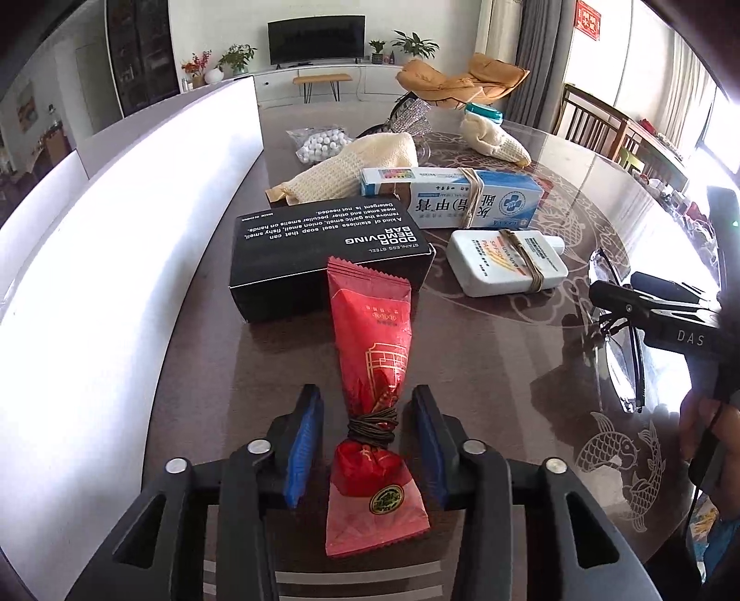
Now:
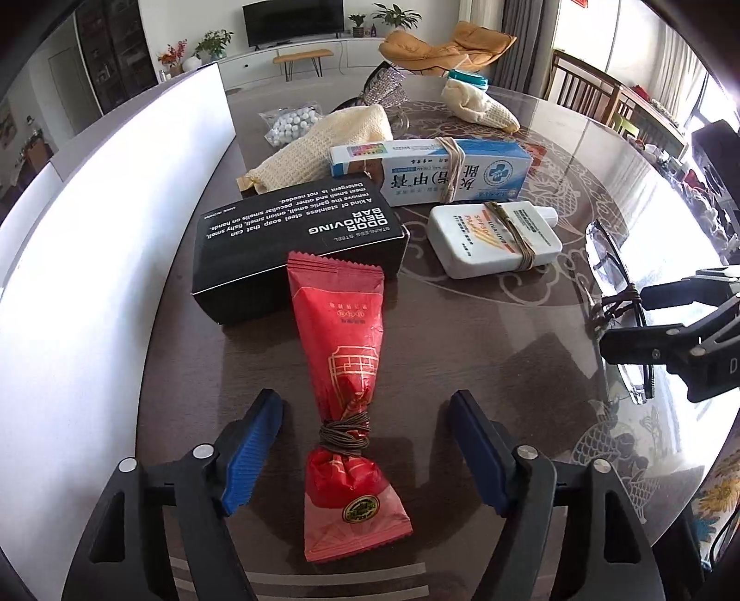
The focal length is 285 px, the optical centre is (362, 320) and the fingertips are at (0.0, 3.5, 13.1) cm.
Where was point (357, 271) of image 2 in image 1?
[388, 281]
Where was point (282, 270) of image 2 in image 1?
[322, 273]
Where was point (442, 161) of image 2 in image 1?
[463, 189]
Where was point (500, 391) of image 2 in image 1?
[511, 400]
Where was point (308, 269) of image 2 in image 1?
[346, 274]
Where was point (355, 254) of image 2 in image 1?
[387, 265]
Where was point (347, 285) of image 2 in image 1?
[380, 292]
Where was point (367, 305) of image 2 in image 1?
[398, 310]
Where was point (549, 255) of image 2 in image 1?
[556, 280]
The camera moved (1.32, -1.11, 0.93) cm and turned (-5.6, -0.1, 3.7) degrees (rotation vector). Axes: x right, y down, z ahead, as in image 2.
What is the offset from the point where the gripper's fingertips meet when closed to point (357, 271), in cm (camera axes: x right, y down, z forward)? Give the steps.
Match in image 1: (388, 281)
Lens distortion: small
Without the rotation = (388, 281) rotated by (5.6, 0.1, -3.7) degrees = (385, 250)
Shift in x = 385 − 357 = 28 px
Pixels from centre = 385 − 362 = 23 px
Depth = (focal length × move right − pixels from centre × move ahead) ÷ shift = (285 × 1.32 − 23 × 0.93) ÷ 28 = (376.2 − 21.39) ÷ 28 = 354.81 ÷ 28 = 12.7 cm
Right of the camera = (x − centre x) × depth ÷ focal length = (357 − 362) × 12.7 ÷ 285 = -0.2 cm
Down from the camera = (y − centre y) × depth ÷ focal length = (271 − 320) × 12.7 ÷ 285 = -2.2 cm
From the fingertips = (right, down, depth) − fingertips = (-0.2, -2.2, 12.7) − (0.0, 3.5, 13.1) = (-0.2, -5.7, -0.4) cm
Between the fingers? no
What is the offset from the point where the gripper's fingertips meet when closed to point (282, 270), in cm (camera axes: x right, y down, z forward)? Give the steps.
Match in image 1: (322, 273)
Lens distortion: small
Without the rotation = (322, 273) rotated by (5.6, 0.1, -3.7) degrees = (318, 247)
Shift in x = 318 − 282 = 36 px
Pixels from centre = 318 − 362 = -44 px
Depth = (focal length × move right − pixels from centre × move ahead) ÷ shift = (285 × 1.32 − (-44) × 0.93) ÷ 36 = (376.2 − (-40.92)) ÷ 36 = 417.12 ÷ 36 = 11.6 cm
Right of the camera ≈ -3.4 cm
Down from the camera ≈ -2.1 cm
From the fingertips = (right, down, depth) − fingertips = (-3.4, -2.1, 11.6) − (0.0, 3.5, 13.1) = (-3.4, -5.6, -1.5) cm
Between the fingers? no
